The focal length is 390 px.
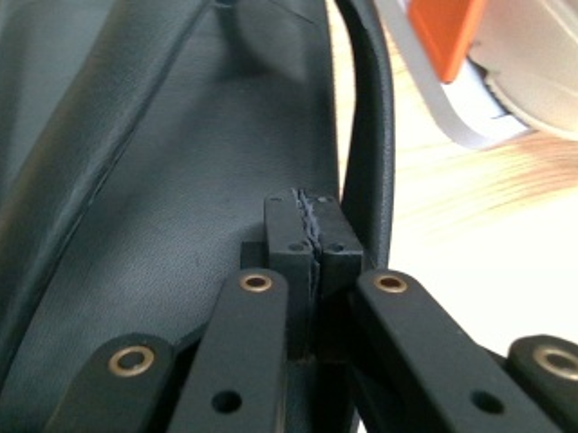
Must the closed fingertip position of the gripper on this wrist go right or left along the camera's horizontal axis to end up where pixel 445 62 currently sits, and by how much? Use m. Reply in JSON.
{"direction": "right", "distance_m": 0.065}

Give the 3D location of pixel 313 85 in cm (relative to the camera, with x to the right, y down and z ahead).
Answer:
(1.0, -5.4, 16.2)

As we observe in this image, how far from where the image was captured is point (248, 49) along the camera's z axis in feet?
0.50

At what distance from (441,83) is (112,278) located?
156 mm

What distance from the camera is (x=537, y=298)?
7.00 inches

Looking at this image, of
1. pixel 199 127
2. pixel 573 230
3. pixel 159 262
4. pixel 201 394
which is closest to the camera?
pixel 201 394

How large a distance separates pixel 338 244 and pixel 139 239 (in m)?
0.06

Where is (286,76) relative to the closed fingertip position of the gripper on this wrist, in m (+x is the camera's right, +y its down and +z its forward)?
(-0.002, -0.058, 0.045)

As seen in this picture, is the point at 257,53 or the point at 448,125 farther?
the point at 448,125

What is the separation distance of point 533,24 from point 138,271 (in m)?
0.18

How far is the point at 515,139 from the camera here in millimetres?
202

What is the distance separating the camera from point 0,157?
0.10 metres

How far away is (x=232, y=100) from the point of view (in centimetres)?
14.1

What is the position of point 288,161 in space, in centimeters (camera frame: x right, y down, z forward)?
(-0.1, -2.0, 14.5)

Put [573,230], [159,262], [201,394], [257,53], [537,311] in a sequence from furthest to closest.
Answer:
[573,230]
[537,311]
[257,53]
[159,262]
[201,394]

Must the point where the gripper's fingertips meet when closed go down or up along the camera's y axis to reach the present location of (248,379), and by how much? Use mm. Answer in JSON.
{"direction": "down", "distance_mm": 20}

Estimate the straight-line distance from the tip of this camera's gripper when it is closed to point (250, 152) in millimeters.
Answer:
39

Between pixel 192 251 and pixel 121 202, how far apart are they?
0.03m

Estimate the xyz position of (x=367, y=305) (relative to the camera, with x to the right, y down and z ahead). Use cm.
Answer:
(1.4, 1.6, 7.2)

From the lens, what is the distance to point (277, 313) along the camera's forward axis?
0.07 metres

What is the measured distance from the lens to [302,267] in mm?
83

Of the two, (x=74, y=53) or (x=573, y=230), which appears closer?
(x=74, y=53)

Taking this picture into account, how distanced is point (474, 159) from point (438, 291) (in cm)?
6.8

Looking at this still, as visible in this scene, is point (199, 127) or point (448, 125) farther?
point (448, 125)

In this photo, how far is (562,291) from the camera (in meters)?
0.18

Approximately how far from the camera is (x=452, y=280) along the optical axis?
0.538 ft

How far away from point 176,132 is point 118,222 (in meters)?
0.04
